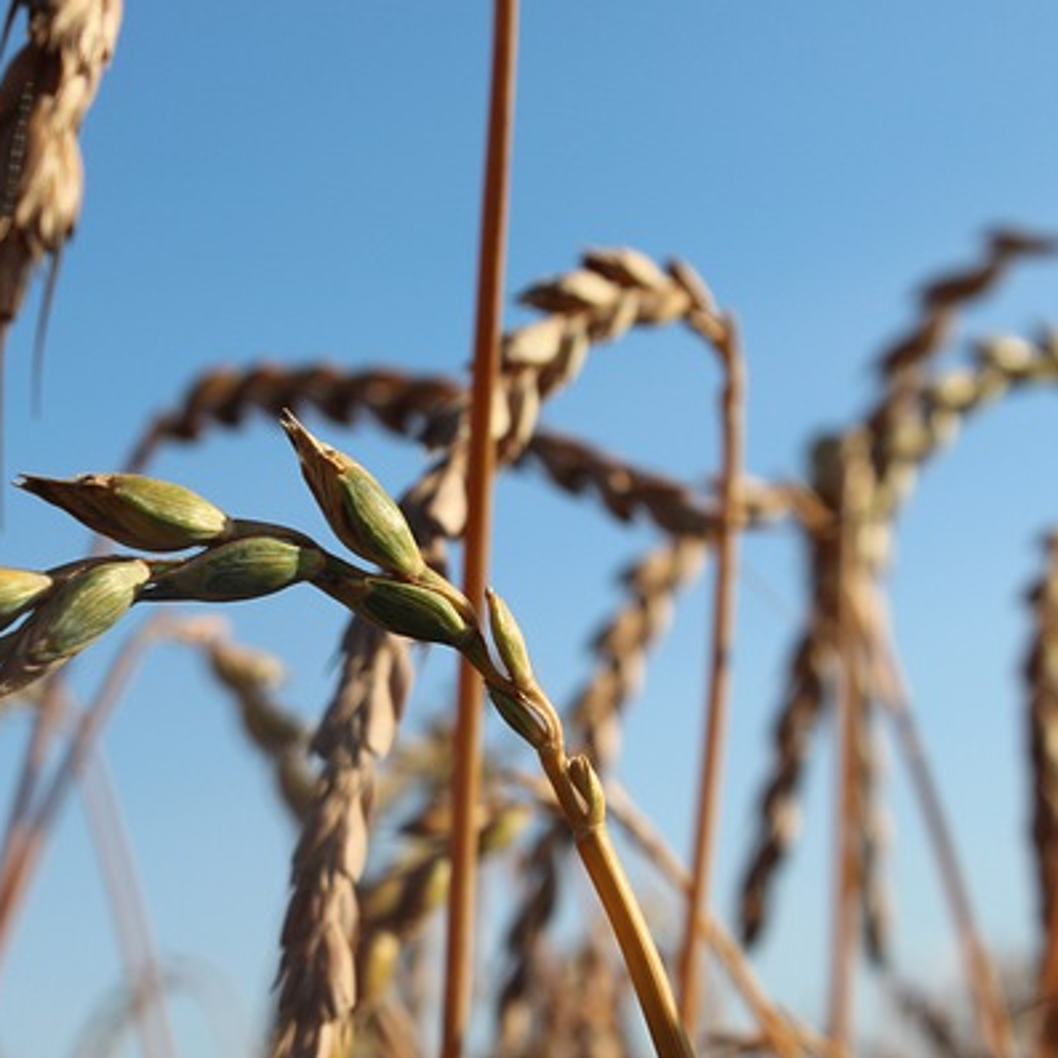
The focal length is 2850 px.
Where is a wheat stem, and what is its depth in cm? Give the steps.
Pixel: (720, 656)
Edges: (688, 1030), (736, 326)
Size in the image = √((736 − 688)² + (1030 − 326)²) = 706 px
Physical size ≈ 8.1 cm
Depth = focal length × physical size ÷ size in the image = 2850 × 8.1 ÷ 706 = 32.7 cm
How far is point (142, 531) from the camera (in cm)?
19.5
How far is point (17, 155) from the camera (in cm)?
23.0
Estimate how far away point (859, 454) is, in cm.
48.2
